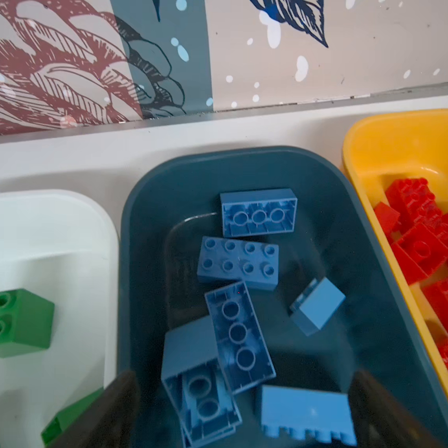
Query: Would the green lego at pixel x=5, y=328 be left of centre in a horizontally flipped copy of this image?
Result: No.
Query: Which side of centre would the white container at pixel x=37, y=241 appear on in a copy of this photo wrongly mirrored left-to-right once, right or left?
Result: Right.
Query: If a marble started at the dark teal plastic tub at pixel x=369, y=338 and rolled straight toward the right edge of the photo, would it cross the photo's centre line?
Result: No.
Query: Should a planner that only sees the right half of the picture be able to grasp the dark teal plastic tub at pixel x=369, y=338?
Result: Yes.
